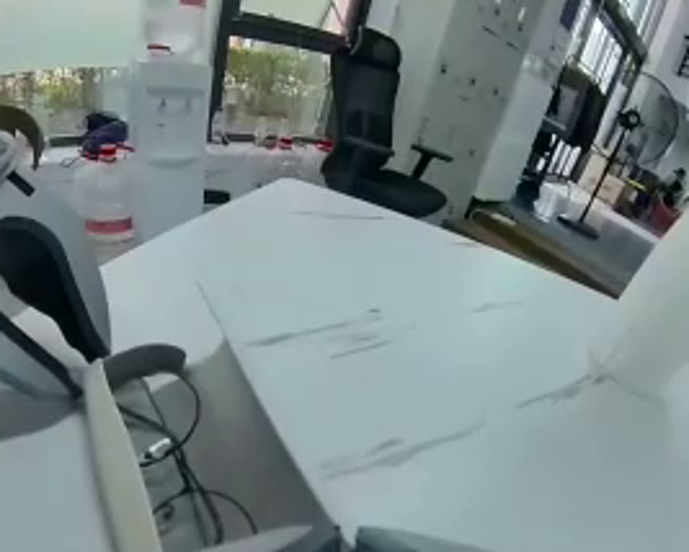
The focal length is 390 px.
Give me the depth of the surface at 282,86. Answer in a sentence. The depth is 2.56 metres.
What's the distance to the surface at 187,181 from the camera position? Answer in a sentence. The depth is 1.77 metres.
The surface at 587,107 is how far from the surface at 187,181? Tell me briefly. 3.90 metres or so.
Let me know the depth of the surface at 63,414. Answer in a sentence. It's roughly 0.18 metres from the lens.
